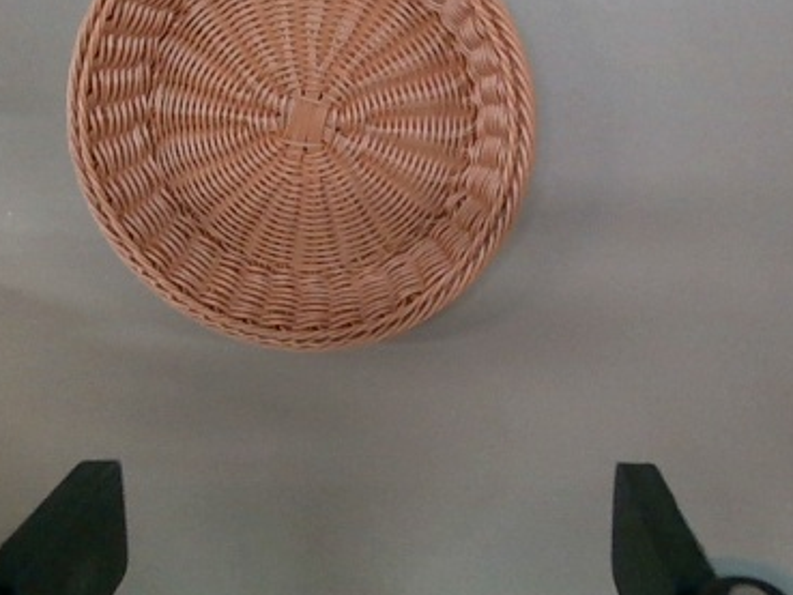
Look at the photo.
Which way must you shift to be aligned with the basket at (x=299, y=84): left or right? left
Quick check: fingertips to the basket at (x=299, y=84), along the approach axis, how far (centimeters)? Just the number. 40.5
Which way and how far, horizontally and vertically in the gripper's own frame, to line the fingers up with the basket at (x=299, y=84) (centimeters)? left 7.7, then up 6.8
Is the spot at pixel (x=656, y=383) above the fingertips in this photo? yes
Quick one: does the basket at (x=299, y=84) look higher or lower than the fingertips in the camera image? higher
